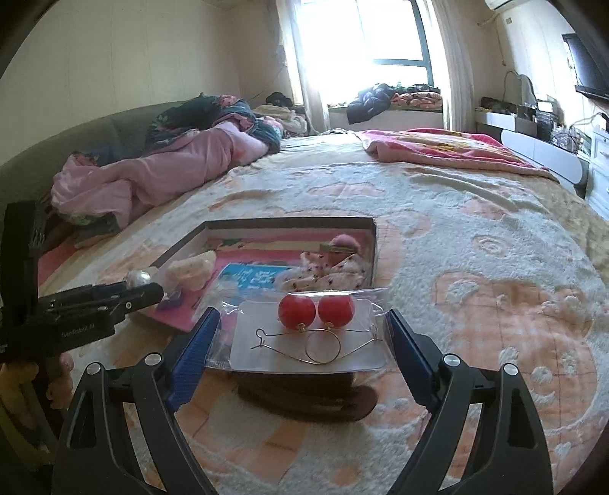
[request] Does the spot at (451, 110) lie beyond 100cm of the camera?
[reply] Yep
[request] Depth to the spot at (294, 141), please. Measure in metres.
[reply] 1.518m
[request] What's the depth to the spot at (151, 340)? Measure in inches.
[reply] 8.6in
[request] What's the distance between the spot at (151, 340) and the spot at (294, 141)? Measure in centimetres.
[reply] 156.9cm
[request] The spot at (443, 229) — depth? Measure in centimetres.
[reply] 32.6cm
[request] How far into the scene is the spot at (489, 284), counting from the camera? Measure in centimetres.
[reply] 20.8cm
